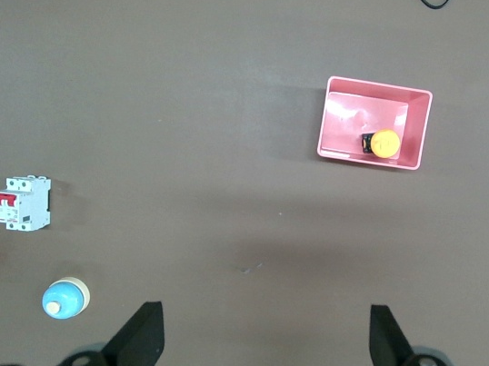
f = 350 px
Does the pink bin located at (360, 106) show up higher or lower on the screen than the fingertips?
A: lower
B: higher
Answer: B
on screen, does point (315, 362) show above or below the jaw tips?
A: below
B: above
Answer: A
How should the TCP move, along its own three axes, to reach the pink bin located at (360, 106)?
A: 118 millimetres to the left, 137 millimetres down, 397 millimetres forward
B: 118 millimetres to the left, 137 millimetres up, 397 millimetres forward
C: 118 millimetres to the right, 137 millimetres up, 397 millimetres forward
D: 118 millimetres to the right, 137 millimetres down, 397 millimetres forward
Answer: C
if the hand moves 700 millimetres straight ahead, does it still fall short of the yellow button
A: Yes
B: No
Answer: B
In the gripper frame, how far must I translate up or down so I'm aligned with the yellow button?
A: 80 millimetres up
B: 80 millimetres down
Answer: A
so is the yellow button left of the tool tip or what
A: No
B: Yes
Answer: A
